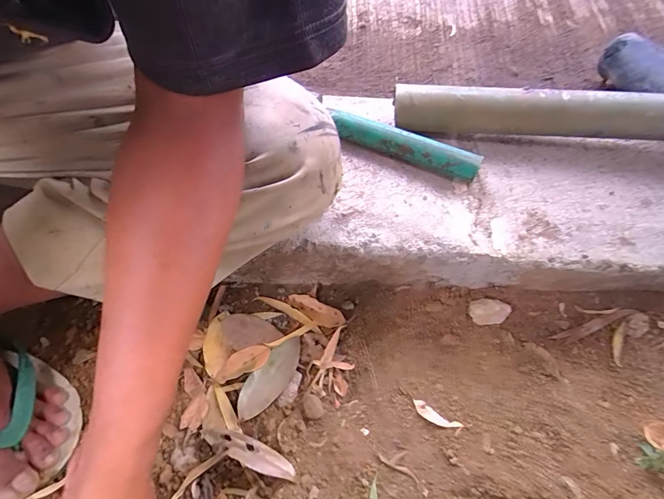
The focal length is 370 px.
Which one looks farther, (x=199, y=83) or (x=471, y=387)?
(x=471, y=387)

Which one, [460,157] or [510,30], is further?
[510,30]

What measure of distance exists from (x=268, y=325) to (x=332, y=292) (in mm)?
94

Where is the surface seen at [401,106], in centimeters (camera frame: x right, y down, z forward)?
(8.7, -18.0, 46.3)

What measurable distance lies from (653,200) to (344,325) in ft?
1.387

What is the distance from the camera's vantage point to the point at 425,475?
1.323ft

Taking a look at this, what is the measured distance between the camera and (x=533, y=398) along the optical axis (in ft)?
1.419

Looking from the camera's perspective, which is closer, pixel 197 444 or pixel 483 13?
pixel 197 444

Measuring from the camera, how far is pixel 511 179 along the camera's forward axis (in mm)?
462

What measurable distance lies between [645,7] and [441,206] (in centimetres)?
81.2

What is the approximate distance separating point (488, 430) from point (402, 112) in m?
0.393

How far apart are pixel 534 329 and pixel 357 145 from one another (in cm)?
32.3

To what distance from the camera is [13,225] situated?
308mm

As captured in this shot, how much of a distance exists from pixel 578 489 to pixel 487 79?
617 mm

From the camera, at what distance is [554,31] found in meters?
0.732

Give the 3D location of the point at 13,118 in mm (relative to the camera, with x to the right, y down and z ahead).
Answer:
(-243, -99, 279)

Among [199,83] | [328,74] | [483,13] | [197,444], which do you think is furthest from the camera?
[483,13]

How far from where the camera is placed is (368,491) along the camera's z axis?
39.2 centimetres

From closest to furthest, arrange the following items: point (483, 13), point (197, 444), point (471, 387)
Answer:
point (197, 444)
point (471, 387)
point (483, 13)

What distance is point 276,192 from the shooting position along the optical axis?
29.9cm

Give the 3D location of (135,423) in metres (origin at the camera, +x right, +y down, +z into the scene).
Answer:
(-0.121, 0.107, 0.224)

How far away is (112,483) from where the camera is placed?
21.5 cm

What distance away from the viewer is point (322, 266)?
440 millimetres
